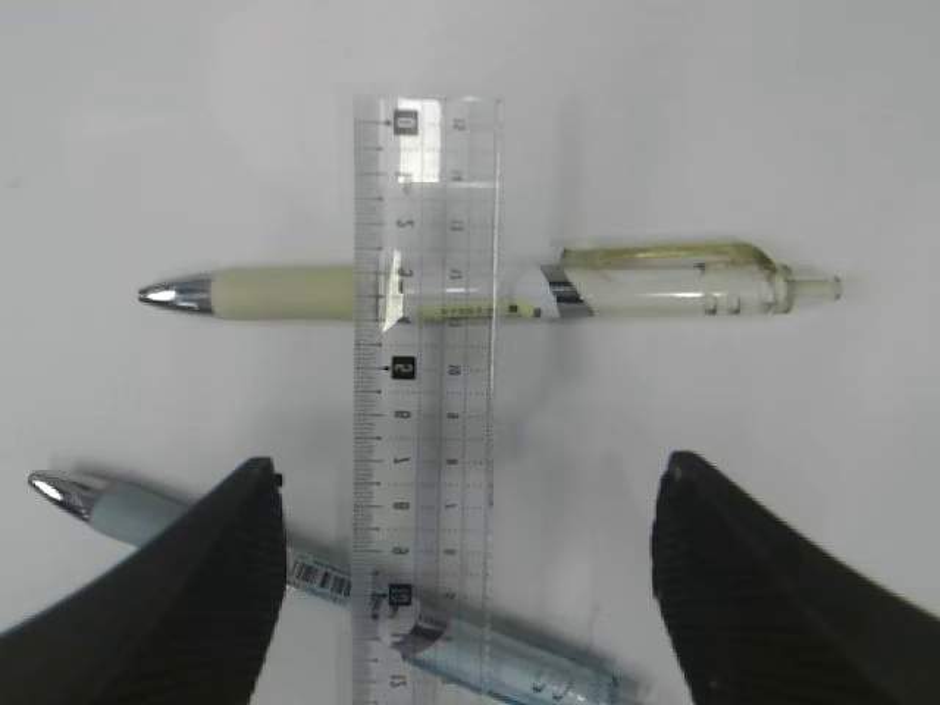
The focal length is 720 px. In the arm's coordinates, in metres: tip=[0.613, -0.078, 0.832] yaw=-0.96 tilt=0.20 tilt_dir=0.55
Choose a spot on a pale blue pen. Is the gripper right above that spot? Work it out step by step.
Pale blue pen: at (485, 661)
Spot straight below the gripper: (461, 409)
Gap right in the image ≈ 0.005 m
Gap up in the image ≈ -0.059 m
Image right, in the arm's axes = (cos(yaw), sin(yaw)) = (cos(-0.96), sin(-0.96)) = (0.574, -0.819)
Image up, in the arm's axes = (-sin(yaw), cos(yaw)) = (0.819, 0.574)
Move = gap right × image right + gap up × image up = 0.005 × (0.574, -0.819) + (-0.059) × (0.819, 0.574) = (-0.045, -0.038) m
New position = tip + move = (0.613, -0.078) + (-0.045, -0.038) = (0.568, -0.116) m
Distance to move = √((-0.045)² + (-0.038)²) = 0.059 m
Lined up (within 0.02 m)? 0.059 ≥ 0.02, so no
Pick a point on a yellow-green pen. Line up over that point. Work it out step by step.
Yellow-green pen: at (485, 290)
Spot straight below the gripper: (461, 409)
Gap right in the image ≈ 0.005 m
Gap up in the image ≈ 0.025 m
Image right, in the arm's axes = (cos(yaw), sin(yaw)) = (cos(-0.96), sin(-0.96)) = (0.574, -0.819)
Image up, in the arm's axes = (-sin(yaw), cos(yaw)) = (0.819, 0.574)
Move = gap right × image right + gap up × image up = 0.005 × (0.574, -0.819) + 0.025 × (0.819, 0.574) = (0.023, 0.010) m
New position = tip + move = (0.613, -0.078) + (0.023, 0.010) = (0.636, -0.068) m
Distance to move = √(0.023² + 0.010²) = 0.025 m
Lined up already (within 0.02 m)? 0.025 ≥ 0.02, so no
